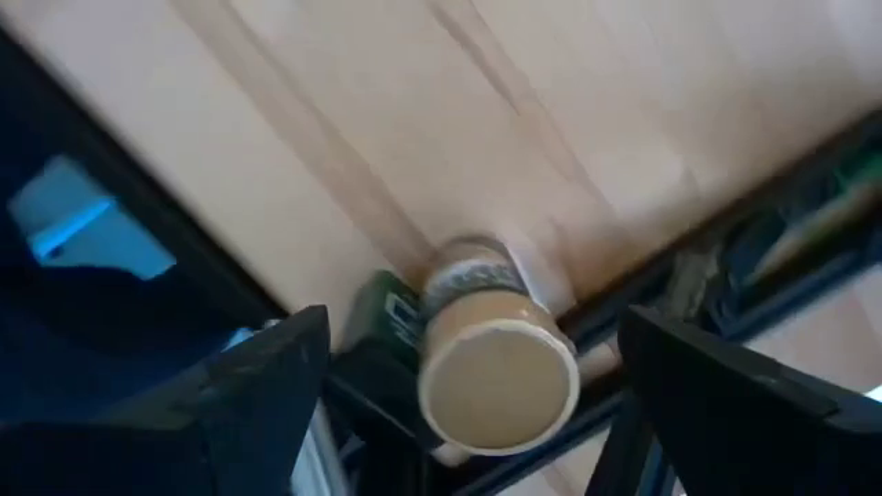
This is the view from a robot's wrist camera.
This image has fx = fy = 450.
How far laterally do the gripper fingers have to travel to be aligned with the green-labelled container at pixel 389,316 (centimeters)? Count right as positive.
-4
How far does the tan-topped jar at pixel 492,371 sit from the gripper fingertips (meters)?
0.06
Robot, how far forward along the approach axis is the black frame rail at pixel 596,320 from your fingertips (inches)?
5
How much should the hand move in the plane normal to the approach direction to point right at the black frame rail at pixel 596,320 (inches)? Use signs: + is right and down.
[+3, +3]
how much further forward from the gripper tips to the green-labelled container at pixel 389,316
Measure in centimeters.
10
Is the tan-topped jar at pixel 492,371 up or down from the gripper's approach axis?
down
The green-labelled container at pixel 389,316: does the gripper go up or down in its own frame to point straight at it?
down
